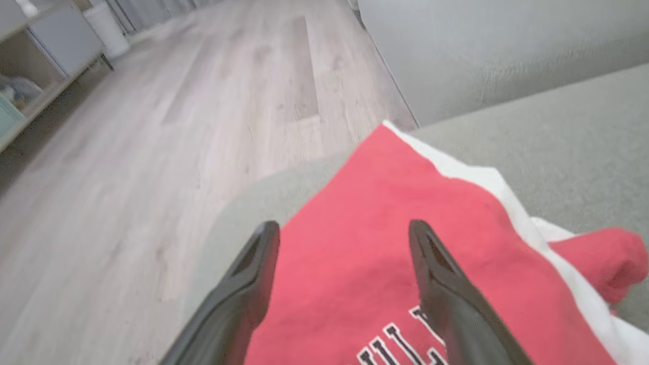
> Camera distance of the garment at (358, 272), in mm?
Maybe 133 millimetres.
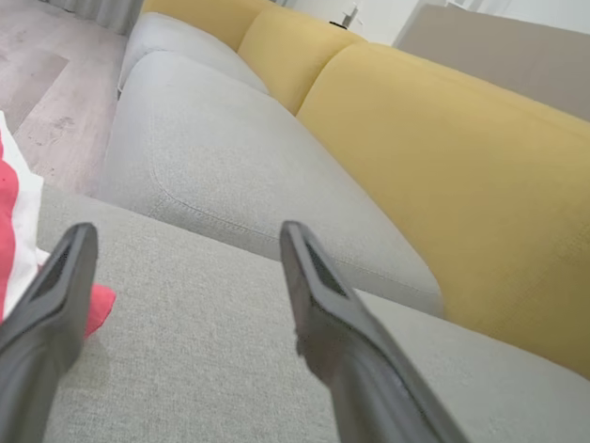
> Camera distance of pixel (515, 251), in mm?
Maybe 831 millimetres.
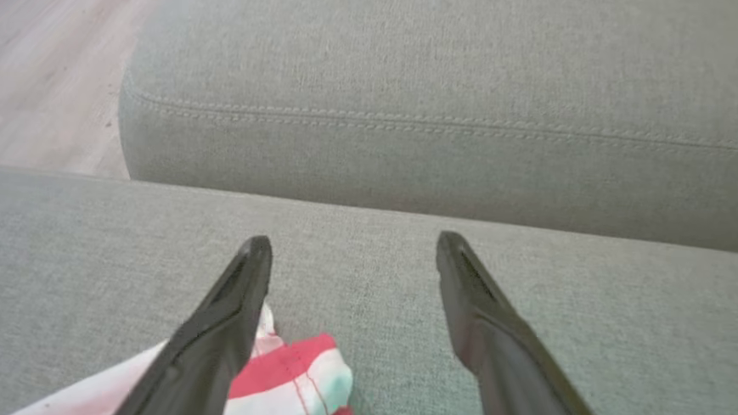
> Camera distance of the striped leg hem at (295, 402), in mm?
Maybe 126 millimetres.
